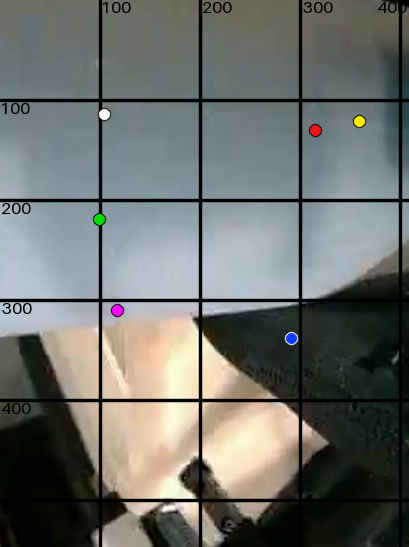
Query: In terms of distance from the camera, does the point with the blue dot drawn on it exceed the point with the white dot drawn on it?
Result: Yes
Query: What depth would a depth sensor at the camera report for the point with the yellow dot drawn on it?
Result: 61 mm
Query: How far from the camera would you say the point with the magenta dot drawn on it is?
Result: 63 mm
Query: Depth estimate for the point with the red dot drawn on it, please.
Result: 59 mm
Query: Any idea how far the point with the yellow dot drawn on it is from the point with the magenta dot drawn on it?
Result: 31 mm
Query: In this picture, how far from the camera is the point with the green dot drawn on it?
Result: 52 mm
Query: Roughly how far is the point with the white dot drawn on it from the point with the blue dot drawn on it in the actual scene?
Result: 39 mm
